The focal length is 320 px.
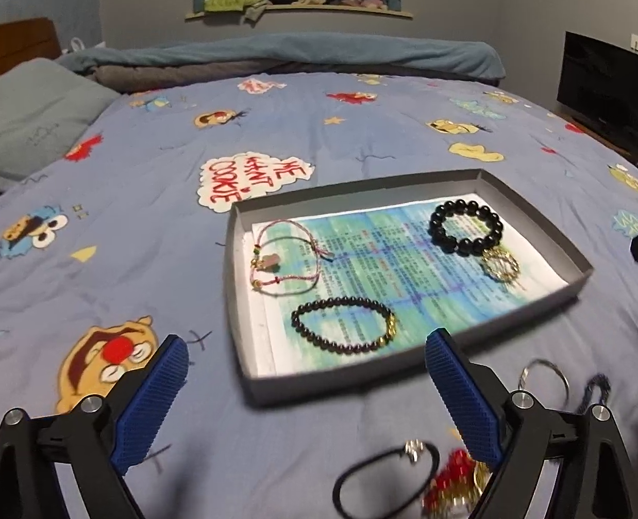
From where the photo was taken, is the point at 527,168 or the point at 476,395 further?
the point at 527,168

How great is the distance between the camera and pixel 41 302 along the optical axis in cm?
21.9

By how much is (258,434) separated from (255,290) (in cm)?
12.0

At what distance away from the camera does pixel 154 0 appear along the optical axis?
4.547ft

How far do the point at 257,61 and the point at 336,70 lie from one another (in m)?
0.288

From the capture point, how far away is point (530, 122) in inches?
25.99

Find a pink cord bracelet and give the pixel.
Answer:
[285,260]

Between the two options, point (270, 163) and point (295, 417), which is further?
point (270, 163)

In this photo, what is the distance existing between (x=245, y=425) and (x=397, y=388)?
93 mm

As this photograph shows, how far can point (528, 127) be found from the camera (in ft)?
2.043

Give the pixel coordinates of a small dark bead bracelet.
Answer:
(344, 325)

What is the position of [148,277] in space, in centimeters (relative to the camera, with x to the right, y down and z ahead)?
(-15.2, 1.7, 25.6)

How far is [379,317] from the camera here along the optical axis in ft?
0.745

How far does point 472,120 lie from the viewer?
61.6 centimetres

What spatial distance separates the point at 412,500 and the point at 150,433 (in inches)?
5.44

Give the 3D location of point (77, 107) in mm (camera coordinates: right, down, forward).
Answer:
(-681, -426, 626)

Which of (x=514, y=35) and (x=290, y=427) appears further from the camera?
(x=514, y=35)

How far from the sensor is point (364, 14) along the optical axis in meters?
1.751

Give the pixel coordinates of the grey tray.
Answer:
(581, 265)

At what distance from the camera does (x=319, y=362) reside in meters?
0.199
